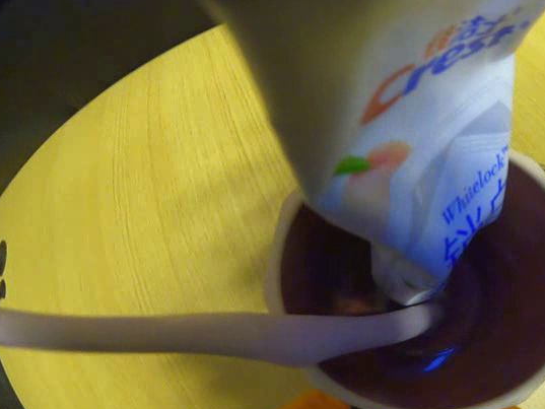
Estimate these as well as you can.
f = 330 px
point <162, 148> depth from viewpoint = 0.261 metres
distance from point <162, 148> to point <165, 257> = 0.102 metres
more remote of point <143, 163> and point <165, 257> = point <143, 163>
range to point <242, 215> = 0.207 metres
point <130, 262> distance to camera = 0.224 metres
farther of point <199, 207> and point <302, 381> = point <199, 207>
